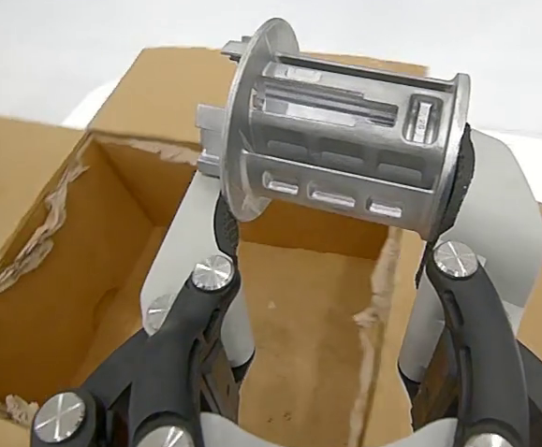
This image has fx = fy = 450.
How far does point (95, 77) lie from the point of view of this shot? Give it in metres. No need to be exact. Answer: Relative to the camera, point (95, 77) sits at a depth of 1.92 m.
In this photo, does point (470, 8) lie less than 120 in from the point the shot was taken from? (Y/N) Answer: Y
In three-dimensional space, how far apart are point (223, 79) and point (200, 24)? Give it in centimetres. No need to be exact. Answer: The straight-line distance between point (223, 79) and point (200, 24) is 175 cm.
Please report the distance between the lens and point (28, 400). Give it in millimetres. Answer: In camera coordinates, point (28, 400) has a depth of 428 mm.
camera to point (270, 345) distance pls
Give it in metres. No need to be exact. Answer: In camera coordinates, point (270, 345) has a depth of 0.45 m.
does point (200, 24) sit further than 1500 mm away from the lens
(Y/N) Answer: Y
